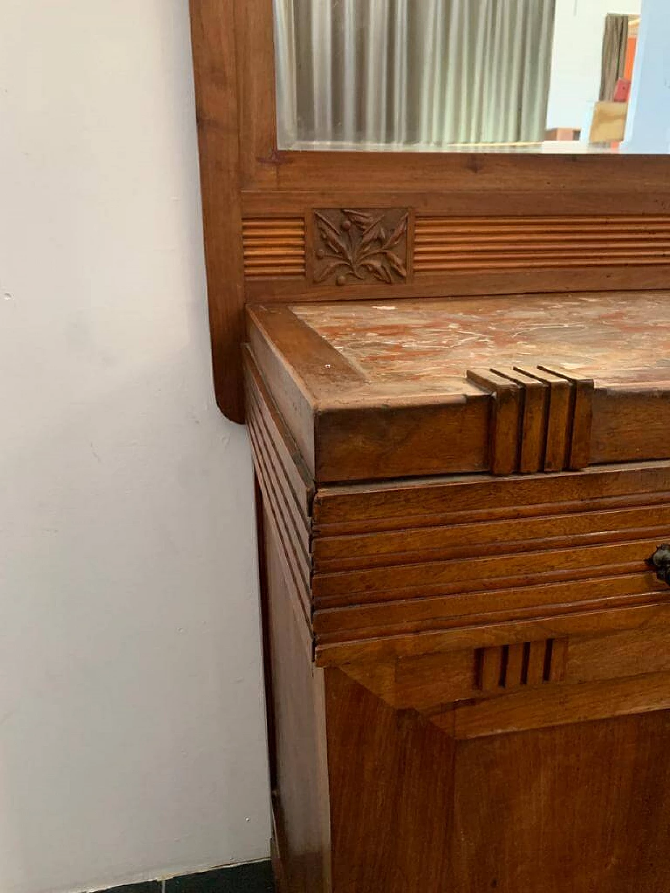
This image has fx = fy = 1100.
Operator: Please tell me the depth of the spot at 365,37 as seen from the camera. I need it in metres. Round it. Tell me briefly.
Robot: Close to 1.2 metres.
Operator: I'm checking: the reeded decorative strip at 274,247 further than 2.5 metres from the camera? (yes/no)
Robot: No
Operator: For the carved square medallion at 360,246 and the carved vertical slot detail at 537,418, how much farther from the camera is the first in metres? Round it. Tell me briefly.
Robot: Around 0.4 metres, I think.
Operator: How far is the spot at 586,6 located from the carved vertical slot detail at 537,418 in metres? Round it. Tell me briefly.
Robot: About 0.7 metres, straight-line.
